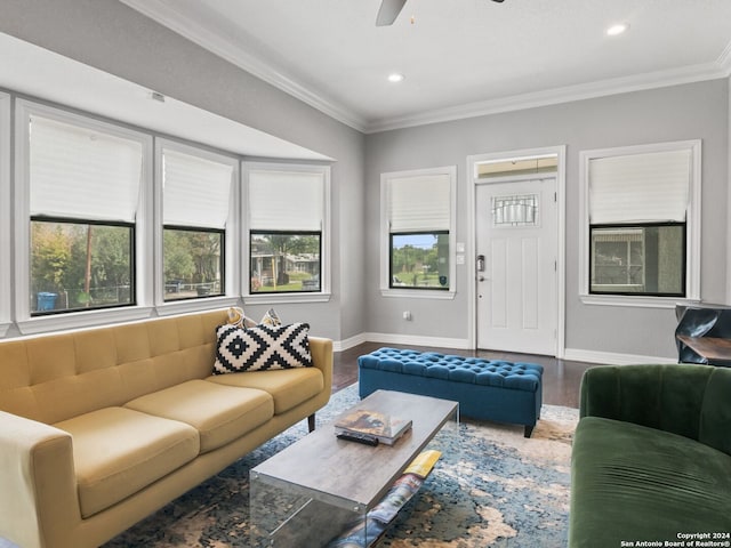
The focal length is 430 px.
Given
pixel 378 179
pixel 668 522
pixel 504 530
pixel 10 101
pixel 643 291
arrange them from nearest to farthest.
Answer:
pixel 668 522, pixel 504 530, pixel 10 101, pixel 643 291, pixel 378 179

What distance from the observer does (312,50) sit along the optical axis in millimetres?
3887

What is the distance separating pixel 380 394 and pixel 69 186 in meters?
2.99

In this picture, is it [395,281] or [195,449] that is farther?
[395,281]

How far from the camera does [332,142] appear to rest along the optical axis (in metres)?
5.30

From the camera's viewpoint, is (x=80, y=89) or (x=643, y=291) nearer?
(x=80, y=89)

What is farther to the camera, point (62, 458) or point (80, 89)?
point (80, 89)

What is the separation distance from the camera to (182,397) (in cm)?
240

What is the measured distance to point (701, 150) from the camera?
4.28m

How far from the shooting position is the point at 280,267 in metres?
5.38

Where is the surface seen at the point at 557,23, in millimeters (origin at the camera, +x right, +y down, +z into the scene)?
(1555, -2025, 3449)

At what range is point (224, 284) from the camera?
5.02 m

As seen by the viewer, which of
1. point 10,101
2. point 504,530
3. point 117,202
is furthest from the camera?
point 117,202

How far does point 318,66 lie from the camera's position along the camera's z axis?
4.20 metres

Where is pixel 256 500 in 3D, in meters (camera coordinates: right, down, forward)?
(-0.44, 0.90, 1.70)

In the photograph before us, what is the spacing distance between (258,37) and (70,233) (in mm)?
2279

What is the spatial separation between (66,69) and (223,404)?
2.37 meters

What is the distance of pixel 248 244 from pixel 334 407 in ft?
7.98

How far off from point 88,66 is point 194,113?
918mm

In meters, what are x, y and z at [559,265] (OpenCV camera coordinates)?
(2.24, -0.10, 4.93)

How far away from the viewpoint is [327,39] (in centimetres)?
368

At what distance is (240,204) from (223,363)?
8.71 feet

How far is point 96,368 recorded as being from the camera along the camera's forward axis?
90.0 inches
